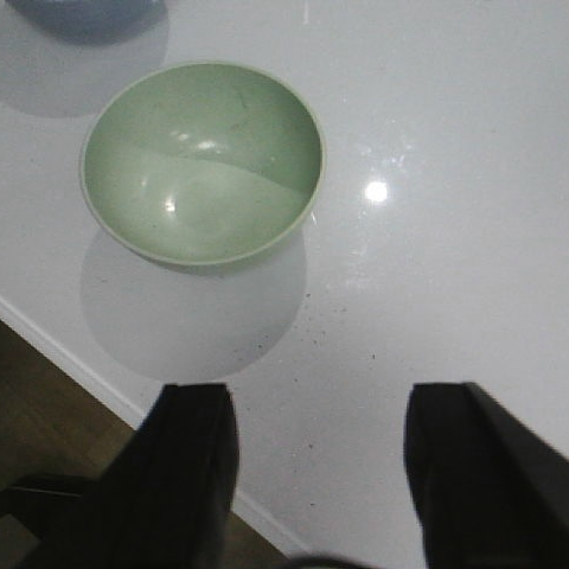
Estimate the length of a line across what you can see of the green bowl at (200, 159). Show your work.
Physical span ≈ 12.8 cm
Edges: (82, 164), (321, 164)
Span in pixels = 321 − 82 = 239 px
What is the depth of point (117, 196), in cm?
33.6
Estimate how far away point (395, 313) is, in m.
0.349
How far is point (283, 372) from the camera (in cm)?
33.3
